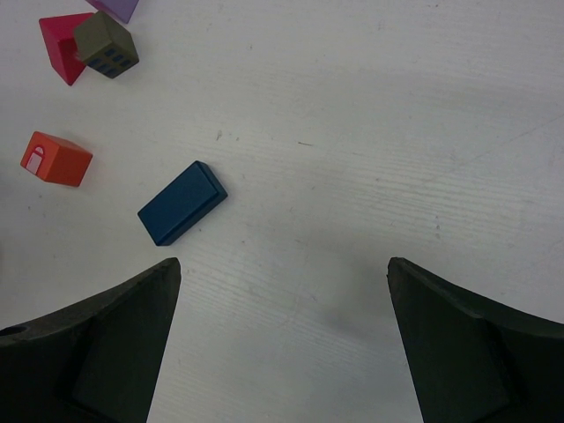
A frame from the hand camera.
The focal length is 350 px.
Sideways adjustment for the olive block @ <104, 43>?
left: 5.1 inches
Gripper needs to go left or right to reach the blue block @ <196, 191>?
left
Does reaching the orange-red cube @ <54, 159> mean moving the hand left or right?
left
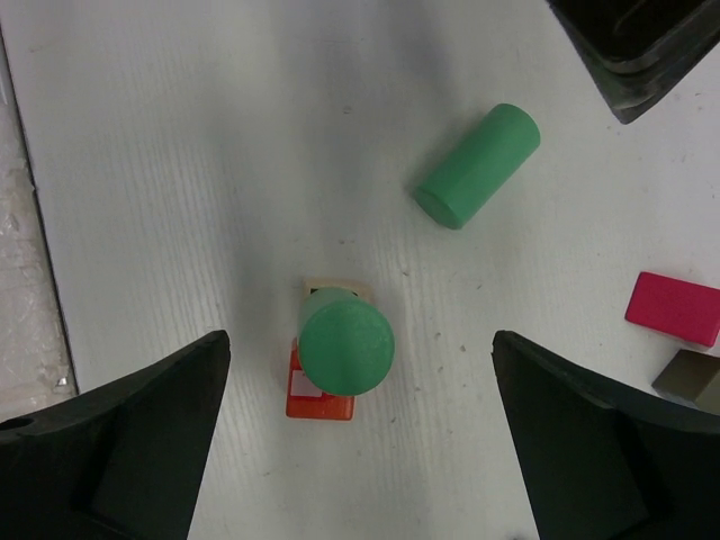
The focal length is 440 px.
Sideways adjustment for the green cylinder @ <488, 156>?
right: 2.2 inches
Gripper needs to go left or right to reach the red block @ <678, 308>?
right
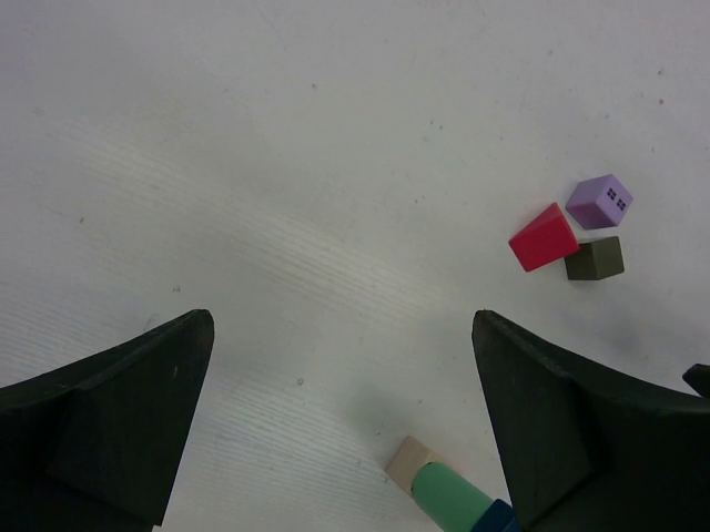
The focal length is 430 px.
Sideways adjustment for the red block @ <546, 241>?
right: 5.7 inches
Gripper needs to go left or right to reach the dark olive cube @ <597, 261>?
right
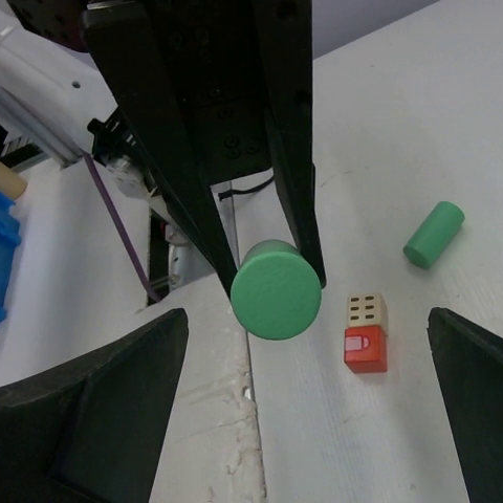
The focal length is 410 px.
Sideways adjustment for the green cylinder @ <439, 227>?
right: 4.4 inches
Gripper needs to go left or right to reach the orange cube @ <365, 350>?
right
